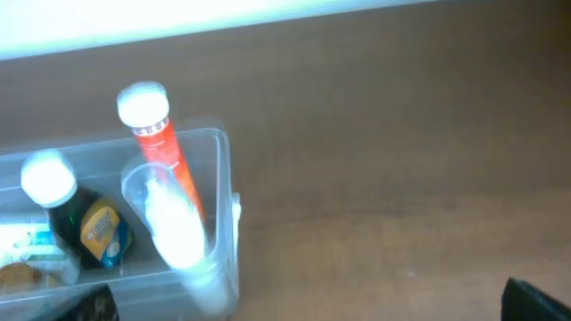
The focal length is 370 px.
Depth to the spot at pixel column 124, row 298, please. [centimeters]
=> 24.3 centimeters
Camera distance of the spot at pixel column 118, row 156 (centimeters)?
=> 31.8 centimeters
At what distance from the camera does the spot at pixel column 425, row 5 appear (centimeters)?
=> 63.6 centimeters
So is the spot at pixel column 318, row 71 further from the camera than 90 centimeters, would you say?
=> no
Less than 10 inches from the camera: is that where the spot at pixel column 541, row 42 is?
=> no
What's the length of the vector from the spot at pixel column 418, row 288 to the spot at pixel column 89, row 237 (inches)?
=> 10.6 inches
